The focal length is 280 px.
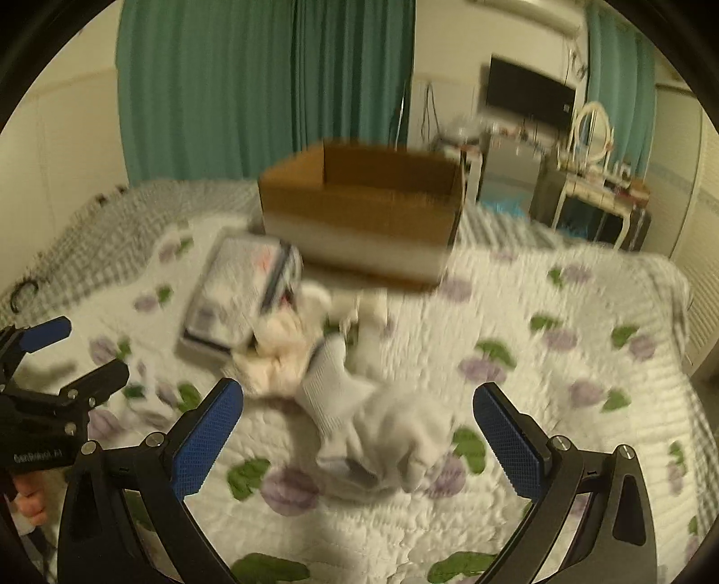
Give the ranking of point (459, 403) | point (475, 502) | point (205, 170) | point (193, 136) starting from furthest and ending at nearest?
1. point (205, 170)
2. point (193, 136)
3. point (459, 403)
4. point (475, 502)

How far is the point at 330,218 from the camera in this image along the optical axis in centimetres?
27.7

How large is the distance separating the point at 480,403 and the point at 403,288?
231 mm

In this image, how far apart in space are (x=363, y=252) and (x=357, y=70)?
7.143ft

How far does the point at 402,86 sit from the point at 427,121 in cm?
35.5

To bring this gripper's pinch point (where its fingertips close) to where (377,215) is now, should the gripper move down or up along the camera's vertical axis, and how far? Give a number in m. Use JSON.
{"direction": "up", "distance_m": 0.120}

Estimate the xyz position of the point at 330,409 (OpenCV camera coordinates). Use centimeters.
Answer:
(-1.9, 7.2, 17.3)

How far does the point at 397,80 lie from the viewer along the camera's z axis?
5.334ft

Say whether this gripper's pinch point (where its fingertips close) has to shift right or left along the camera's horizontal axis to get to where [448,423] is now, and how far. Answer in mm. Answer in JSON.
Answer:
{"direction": "right", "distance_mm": 54}

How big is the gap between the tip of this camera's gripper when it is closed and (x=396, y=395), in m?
0.047

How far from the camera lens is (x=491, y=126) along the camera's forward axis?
4.961 ft

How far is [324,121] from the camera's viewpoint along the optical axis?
75.04 inches

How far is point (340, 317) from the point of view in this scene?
0.273 m

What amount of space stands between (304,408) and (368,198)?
193mm

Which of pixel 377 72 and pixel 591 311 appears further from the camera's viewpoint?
pixel 377 72

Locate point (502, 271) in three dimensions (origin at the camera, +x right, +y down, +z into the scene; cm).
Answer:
(20.1, -4.2, 35.0)

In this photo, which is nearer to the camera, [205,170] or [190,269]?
[190,269]

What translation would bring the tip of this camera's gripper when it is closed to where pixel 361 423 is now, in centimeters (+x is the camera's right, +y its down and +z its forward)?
(0.1, 3.9, 3.0)

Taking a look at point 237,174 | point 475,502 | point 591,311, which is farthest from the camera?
point 237,174

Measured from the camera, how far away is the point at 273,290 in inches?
9.38

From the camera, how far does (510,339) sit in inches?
10.73

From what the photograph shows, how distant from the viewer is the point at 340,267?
32.0 centimetres

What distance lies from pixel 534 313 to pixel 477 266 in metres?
0.106

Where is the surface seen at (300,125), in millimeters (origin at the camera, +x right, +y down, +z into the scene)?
(-481, -1451, 1913)

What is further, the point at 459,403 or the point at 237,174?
the point at 237,174

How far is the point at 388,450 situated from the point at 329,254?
0.223 metres

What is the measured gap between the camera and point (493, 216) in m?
0.482
